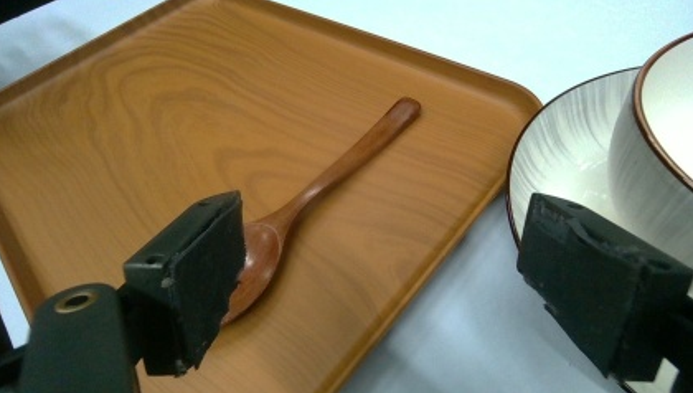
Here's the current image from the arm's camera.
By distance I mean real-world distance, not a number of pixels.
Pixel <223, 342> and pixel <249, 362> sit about 0.6 in from each other.
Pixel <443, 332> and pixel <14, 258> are 9.3 in apart.
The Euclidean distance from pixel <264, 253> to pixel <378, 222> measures 2.3 in.
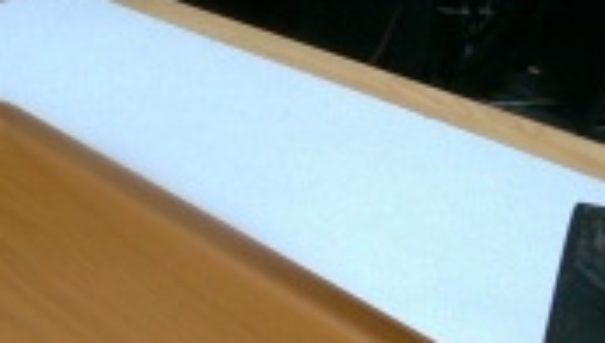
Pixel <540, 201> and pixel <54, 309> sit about 10.8 in from each other.
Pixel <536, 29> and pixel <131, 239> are 80.6 in apart.
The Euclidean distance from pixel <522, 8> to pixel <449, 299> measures 78.9 in.
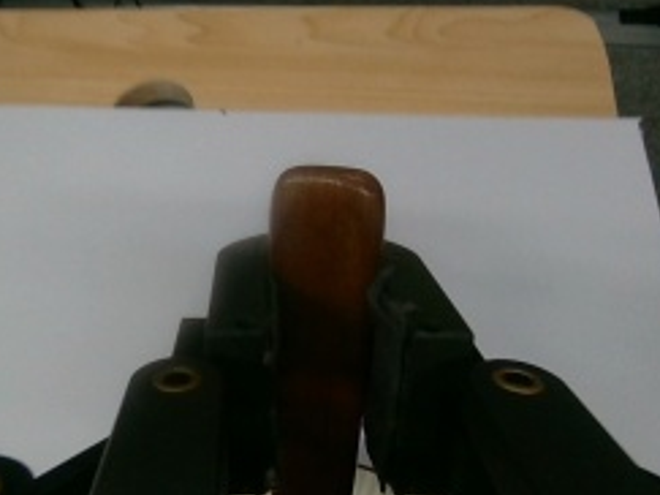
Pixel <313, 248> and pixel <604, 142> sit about 9.9 in from each other.
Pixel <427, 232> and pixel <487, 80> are 4.6 in apart.
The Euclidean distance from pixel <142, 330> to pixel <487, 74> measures 9.2 in.
